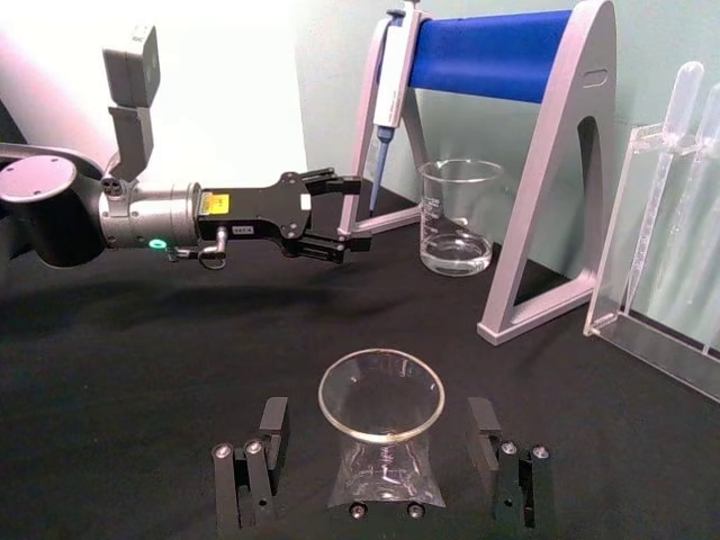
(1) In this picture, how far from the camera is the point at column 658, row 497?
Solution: about 26.8 cm
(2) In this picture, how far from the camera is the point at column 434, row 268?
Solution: about 52.5 cm
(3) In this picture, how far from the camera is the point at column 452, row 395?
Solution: about 35.2 cm
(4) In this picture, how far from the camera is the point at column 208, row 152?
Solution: about 102.3 cm
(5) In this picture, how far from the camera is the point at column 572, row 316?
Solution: about 43.7 cm
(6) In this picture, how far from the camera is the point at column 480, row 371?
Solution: about 37.4 cm
